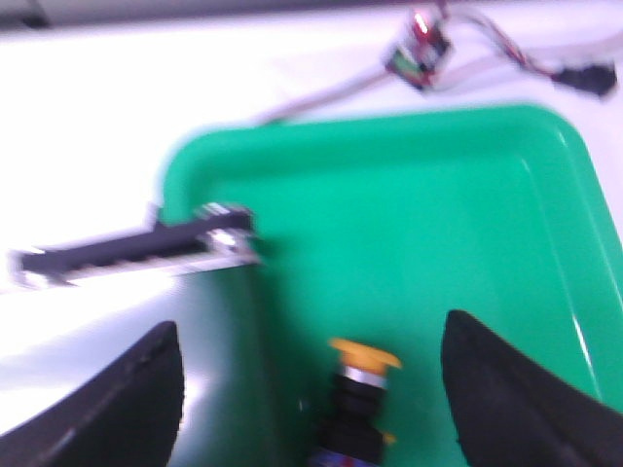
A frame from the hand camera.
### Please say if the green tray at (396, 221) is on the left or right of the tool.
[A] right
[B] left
A

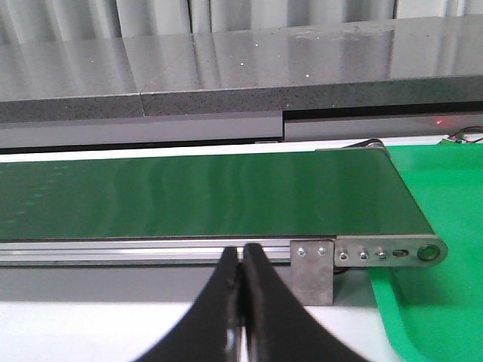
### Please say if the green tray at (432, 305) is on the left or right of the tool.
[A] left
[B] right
B

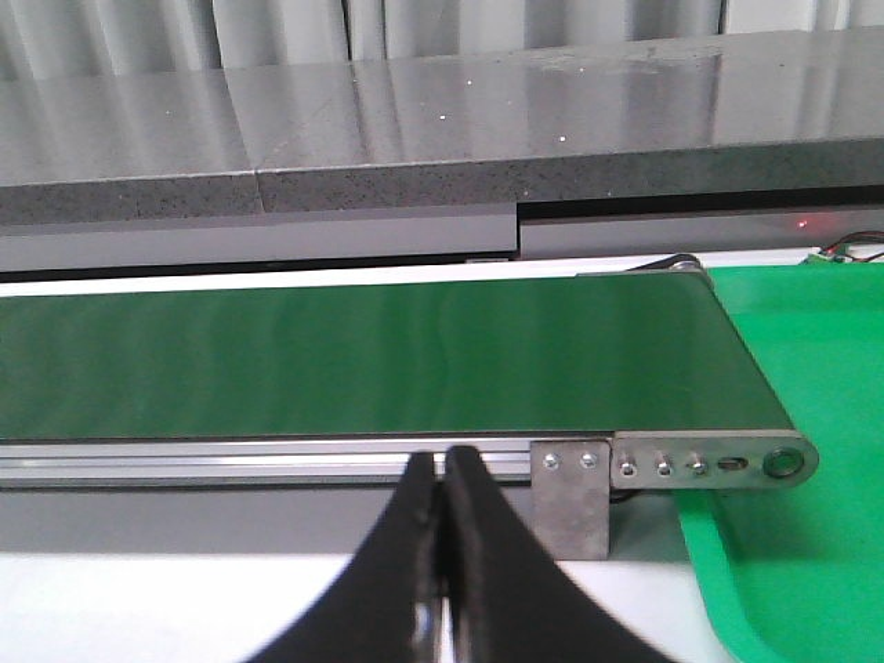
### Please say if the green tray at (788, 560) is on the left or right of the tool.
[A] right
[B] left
A

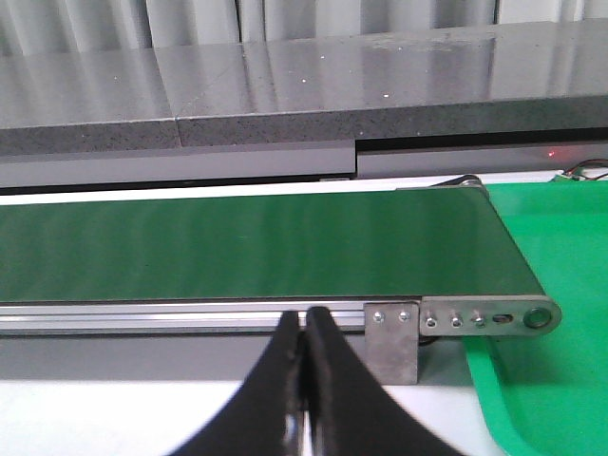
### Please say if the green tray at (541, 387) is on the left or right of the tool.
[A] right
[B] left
A

